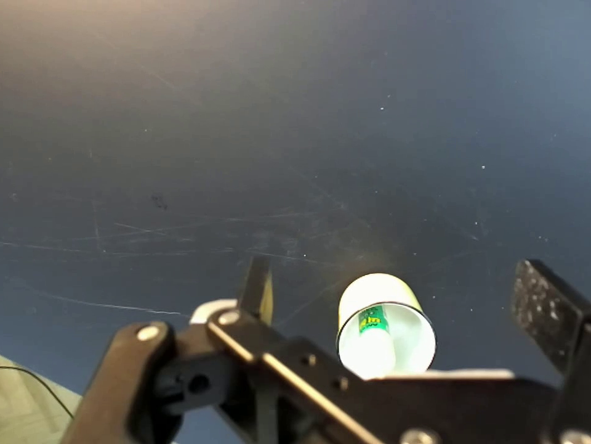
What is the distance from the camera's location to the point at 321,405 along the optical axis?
79mm

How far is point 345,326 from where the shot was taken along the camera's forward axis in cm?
43.5

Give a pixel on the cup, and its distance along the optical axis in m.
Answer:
[382,287], 0.456 m

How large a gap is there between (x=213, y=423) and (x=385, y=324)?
0.28 meters

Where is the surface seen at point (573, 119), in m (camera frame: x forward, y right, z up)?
(0.439, 0.275, 0.101)

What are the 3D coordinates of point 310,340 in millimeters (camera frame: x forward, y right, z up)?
(527, 18, -138)

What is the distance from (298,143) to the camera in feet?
1.52

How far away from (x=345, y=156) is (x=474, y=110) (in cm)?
13.5

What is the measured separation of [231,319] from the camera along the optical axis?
4.46 inches

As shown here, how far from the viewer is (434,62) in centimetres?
43.5

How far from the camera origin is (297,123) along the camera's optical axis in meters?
0.46

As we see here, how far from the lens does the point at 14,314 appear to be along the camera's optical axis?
1.785ft

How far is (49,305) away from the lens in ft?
1.76

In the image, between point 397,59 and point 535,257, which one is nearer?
point 397,59

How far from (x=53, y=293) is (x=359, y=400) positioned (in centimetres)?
54.1

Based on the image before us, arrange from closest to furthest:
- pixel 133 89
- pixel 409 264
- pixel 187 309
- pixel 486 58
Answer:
pixel 486 58
pixel 133 89
pixel 409 264
pixel 187 309

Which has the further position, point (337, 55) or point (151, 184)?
point (151, 184)

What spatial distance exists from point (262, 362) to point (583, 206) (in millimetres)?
482
